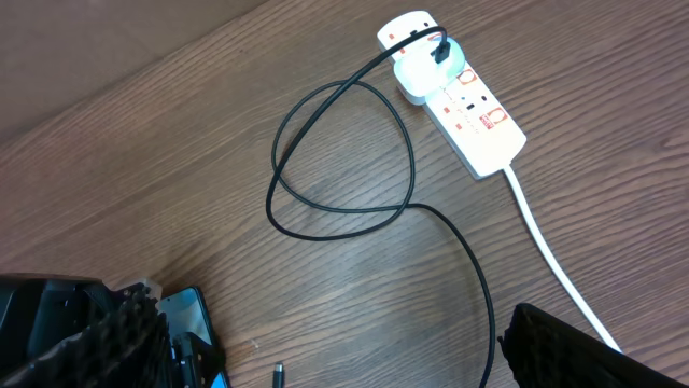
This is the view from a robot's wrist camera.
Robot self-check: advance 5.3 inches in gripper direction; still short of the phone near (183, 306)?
Yep.
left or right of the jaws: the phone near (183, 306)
For the phone near (183, 306), it's left.
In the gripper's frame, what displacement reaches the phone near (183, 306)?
It's 7.3 inches left, 8.6 inches down and 9.4 inches forward.
